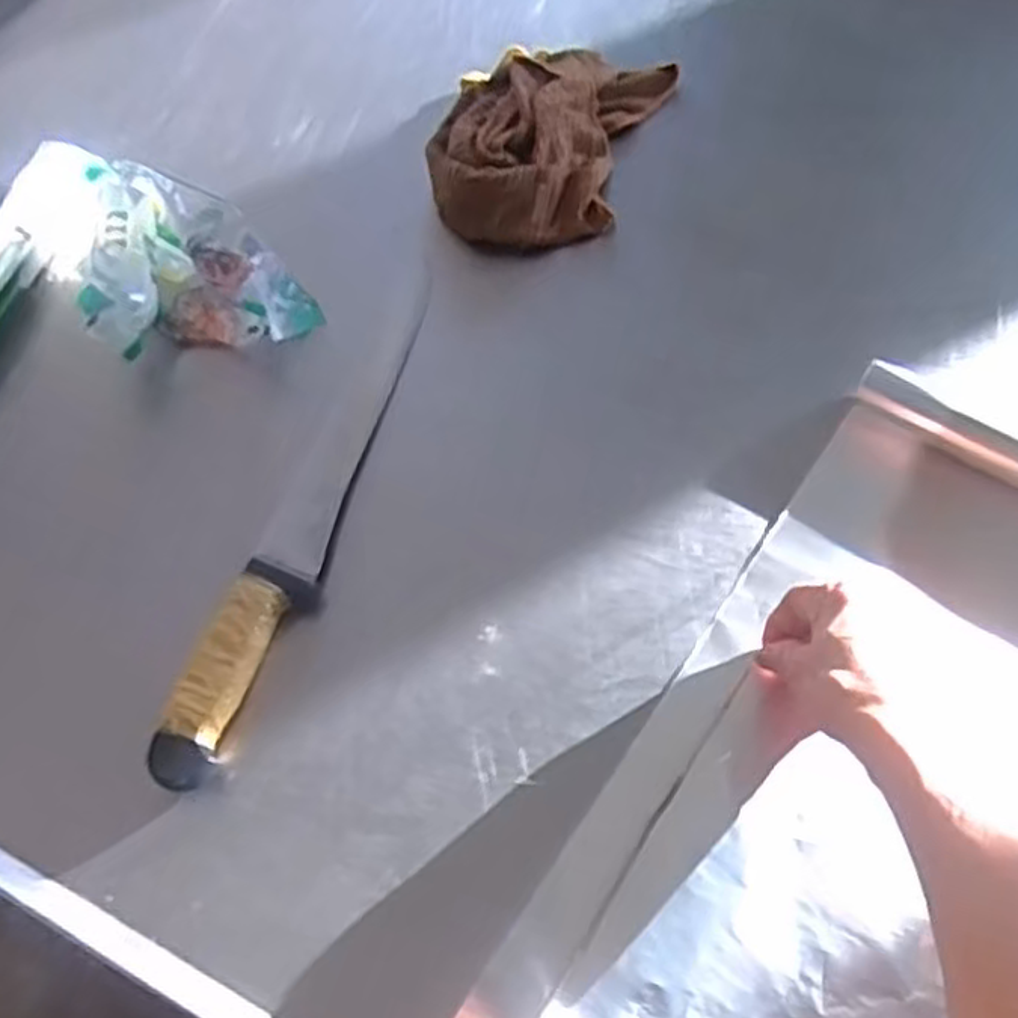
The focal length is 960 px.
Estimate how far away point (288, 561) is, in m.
0.61
